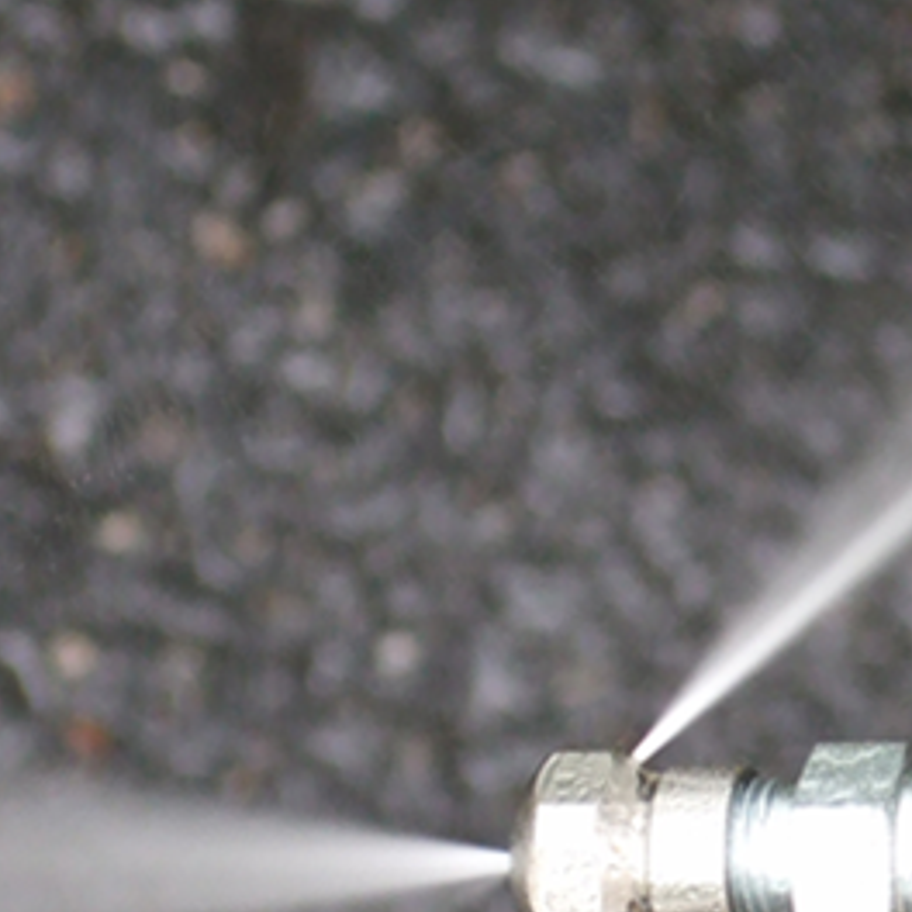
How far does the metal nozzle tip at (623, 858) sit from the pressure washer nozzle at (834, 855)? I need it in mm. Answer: 16 mm
